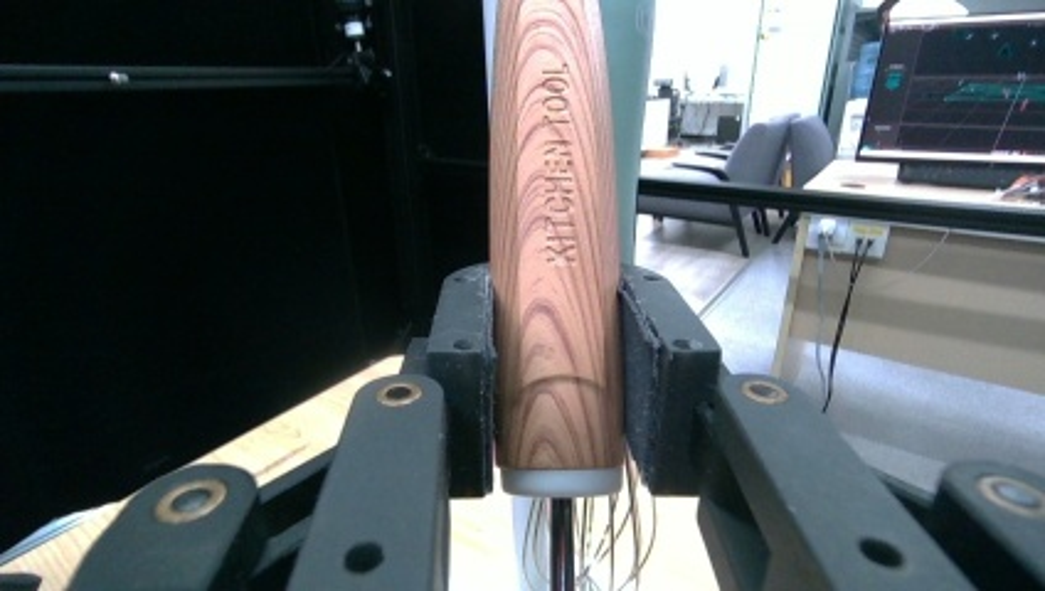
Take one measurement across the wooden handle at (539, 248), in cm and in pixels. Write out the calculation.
Physical span ≈ 2.3 cm
Endpoints: (491, 249), (616, 247)
Apparent span = sqrt((616 - 491)^2 + (249 - 247)^2) = 125 px
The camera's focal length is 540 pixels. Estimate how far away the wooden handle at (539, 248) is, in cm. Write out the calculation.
Distance from the camera = focal length * physical span / apparent span = 540 * 2.3 / 125 = 9.9 cm
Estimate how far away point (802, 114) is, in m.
3.32
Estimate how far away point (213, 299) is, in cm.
115.2
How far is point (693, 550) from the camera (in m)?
0.43
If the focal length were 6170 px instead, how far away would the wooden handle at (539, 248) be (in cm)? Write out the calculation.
Distance from the camera = focal length * physical span / apparent span = 6170 * 2.3 / 125 = 113.5 cm
